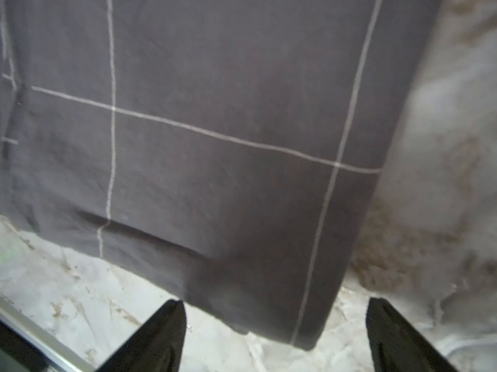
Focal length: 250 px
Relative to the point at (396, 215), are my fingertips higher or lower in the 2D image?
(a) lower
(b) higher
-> (a) lower
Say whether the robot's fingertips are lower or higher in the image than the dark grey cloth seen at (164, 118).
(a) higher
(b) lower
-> (b) lower
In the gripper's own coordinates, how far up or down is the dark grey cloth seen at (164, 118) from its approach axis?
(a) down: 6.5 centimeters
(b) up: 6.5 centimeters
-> (b) up: 6.5 centimeters
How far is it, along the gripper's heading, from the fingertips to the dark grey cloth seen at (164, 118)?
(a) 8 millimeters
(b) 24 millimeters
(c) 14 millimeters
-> (b) 24 millimeters
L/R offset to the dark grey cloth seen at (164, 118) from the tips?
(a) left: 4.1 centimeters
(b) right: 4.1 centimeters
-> (a) left: 4.1 centimeters
